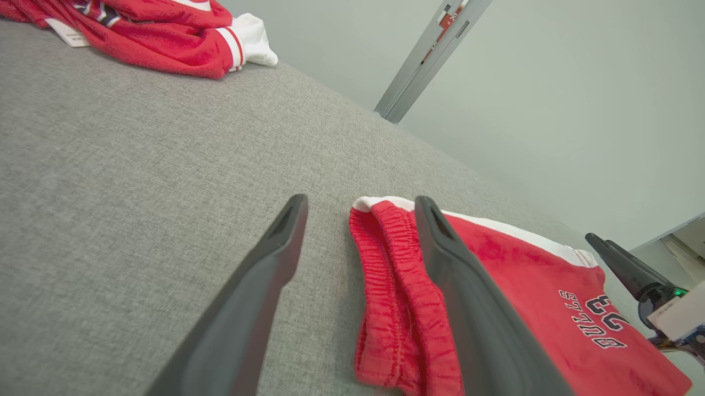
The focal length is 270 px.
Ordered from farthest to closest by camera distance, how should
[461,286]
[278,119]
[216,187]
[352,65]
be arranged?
[352,65], [278,119], [216,187], [461,286]

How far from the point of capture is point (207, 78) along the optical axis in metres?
0.221

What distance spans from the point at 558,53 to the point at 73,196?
75.0 cm

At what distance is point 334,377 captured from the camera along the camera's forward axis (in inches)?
4.91

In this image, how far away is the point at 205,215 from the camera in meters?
0.144

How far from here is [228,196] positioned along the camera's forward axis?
15.8 cm

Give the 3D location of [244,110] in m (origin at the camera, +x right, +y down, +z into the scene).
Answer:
(-0.086, -0.063, 0.215)

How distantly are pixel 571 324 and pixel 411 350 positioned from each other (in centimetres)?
20.3

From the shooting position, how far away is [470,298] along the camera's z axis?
68 millimetres

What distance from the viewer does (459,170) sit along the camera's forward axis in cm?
36.4

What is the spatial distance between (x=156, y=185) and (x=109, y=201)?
2.1cm

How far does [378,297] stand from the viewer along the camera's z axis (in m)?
0.131

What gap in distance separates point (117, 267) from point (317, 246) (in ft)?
0.312

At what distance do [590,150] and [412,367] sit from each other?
0.815 m

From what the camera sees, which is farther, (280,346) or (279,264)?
(280,346)

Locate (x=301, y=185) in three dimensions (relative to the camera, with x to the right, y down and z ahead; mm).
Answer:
(-36, -3, 190)

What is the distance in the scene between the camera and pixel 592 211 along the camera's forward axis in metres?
0.785

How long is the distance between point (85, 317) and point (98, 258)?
0.025 m

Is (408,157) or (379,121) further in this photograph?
(379,121)

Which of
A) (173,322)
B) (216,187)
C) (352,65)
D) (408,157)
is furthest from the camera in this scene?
(352,65)

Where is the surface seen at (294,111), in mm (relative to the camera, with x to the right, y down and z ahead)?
(-54, -72, 250)

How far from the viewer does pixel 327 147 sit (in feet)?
0.769
